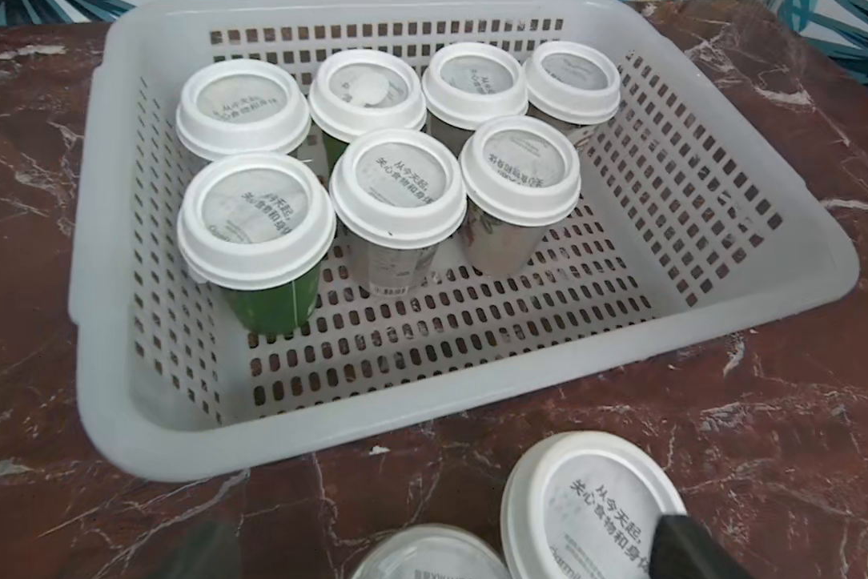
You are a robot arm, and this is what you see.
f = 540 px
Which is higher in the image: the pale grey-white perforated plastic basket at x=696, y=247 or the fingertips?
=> the pale grey-white perforated plastic basket at x=696, y=247
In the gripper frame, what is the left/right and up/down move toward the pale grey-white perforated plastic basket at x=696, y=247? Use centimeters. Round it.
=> 16 cm right and 8 cm down
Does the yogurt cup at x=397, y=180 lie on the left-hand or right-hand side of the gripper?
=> left
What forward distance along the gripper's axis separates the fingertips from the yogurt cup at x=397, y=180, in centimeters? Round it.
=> roughly 21 cm
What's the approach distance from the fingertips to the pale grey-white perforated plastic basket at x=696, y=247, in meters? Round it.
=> roughly 0.24 m
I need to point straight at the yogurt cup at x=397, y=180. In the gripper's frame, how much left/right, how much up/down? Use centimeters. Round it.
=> 2 cm left and 2 cm down
